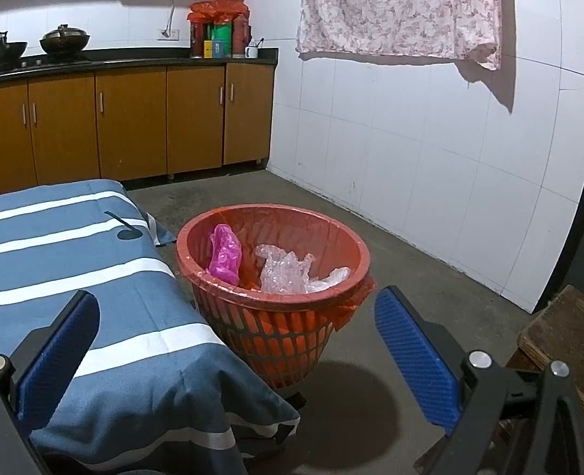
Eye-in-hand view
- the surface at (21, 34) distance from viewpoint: 1.25 m
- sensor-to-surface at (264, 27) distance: 1.95 m
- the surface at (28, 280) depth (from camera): 0.31 m
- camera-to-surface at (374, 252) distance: 1.46 m
